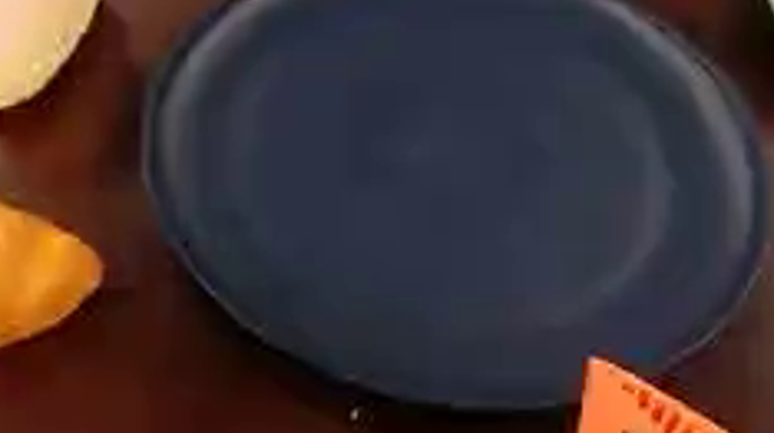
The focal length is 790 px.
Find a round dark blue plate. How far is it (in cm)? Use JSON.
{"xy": [454, 176], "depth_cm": 33.3}
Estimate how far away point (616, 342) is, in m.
0.279
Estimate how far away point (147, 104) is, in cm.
34.0
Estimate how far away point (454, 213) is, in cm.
32.1
